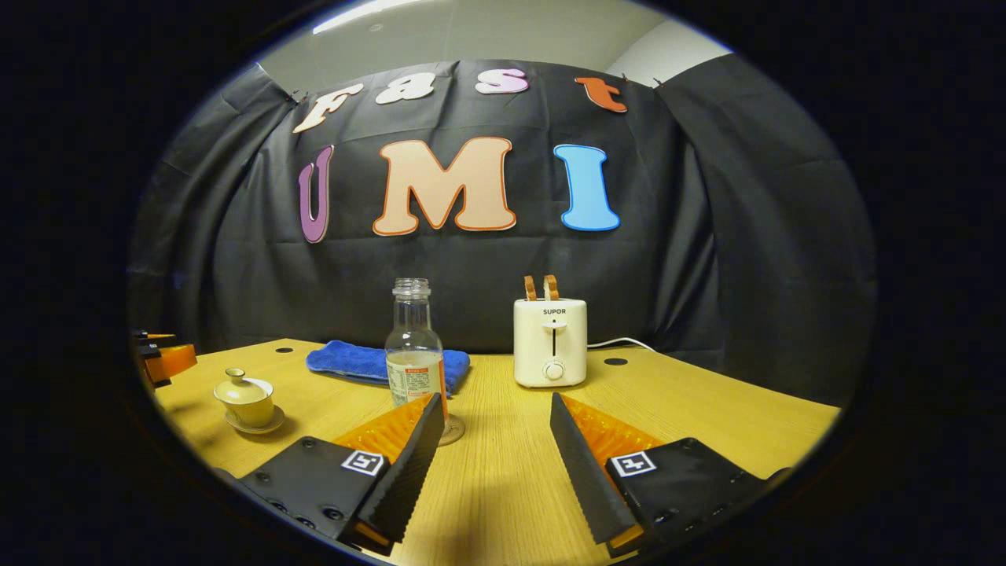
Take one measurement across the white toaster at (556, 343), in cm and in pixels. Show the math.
True size ≈ 12.0 cm
Opposite edges: (514, 343), (586, 343)
Apparent size = 586 − 514 = 72 px
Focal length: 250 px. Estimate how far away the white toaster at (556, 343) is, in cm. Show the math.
Distance = focal length × true size / apparent size = 250 × 12.0 / 72 = 41.7 cm
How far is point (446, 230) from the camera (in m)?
0.62
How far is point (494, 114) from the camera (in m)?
0.60
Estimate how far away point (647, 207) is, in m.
0.60
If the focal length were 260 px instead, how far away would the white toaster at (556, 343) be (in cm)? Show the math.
Distance = focal length × true size / apparent size = 260 × 12.0 / 72 = 43.3 cm
